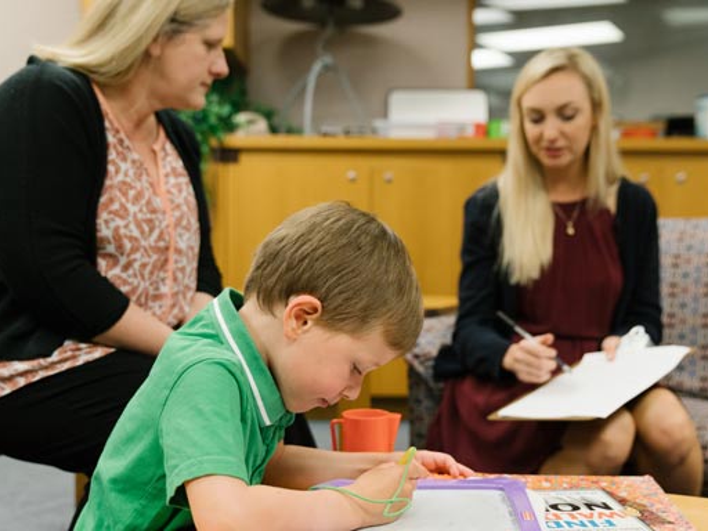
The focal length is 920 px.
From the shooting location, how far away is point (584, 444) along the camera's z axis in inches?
64.7

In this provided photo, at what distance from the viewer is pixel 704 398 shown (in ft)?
7.07

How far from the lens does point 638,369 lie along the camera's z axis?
1.59 m

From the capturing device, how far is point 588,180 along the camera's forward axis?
1921 millimetres

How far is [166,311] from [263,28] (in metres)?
2.77

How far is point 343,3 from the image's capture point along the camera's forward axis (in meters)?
3.62

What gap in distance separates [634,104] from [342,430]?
10.3 ft

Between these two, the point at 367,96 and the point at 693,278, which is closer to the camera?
the point at 693,278

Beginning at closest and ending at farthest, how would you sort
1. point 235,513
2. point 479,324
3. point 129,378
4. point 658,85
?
point 235,513
point 129,378
point 479,324
point 658,85

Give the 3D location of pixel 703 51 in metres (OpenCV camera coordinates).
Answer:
(1.46, -0.89, 3.83)

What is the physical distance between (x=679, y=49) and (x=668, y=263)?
1905 millimetres

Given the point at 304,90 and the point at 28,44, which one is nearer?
the point at 28,44

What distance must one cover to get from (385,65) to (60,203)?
2.84 m

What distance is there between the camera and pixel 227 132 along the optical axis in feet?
11.4

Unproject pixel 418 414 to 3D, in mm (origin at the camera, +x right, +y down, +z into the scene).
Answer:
(139, 322, 1987)

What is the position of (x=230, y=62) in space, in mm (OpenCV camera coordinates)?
(-505, -827, 3738)

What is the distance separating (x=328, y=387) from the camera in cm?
84

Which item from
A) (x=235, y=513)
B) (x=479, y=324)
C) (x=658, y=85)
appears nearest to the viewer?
(x=235, y=513)

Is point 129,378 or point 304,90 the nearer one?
point 129,378

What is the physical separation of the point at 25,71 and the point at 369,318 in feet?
2.58

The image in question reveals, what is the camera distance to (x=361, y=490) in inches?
33.1

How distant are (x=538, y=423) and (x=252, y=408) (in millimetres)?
992

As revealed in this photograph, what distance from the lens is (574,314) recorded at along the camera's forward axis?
1.84 meters
